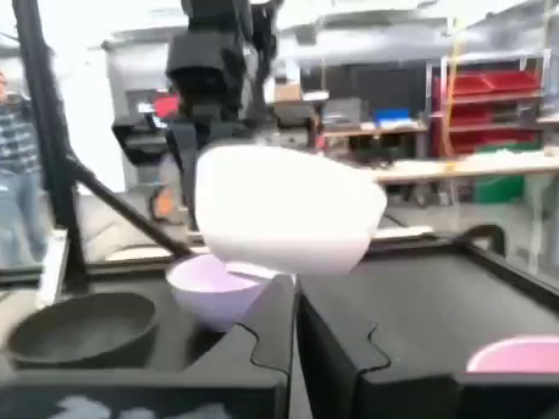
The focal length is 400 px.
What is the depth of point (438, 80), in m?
3.485
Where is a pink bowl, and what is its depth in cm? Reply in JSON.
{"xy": [217, 293], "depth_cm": 46.1}
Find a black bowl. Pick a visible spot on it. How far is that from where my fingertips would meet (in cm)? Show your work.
Where the fingertips would meet: at (292, 288), depth ≈ 10.9 cm
Black bowl: at (93, 331), depth ≈ 45.7 cm
Ahead = object depth - fingertip depth = 45.7 - 10.9 = 34.8 cm
Right of the fingertips ≈ -19.8 cm
Down from the fingertips ≈ 11.0 cm
Distance = √(ahead² + right² + down²) = √(34.8² + (-19.8)² + 11.0²) = 41.5 cm
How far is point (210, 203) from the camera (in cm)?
25.8
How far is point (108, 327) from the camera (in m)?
0.460
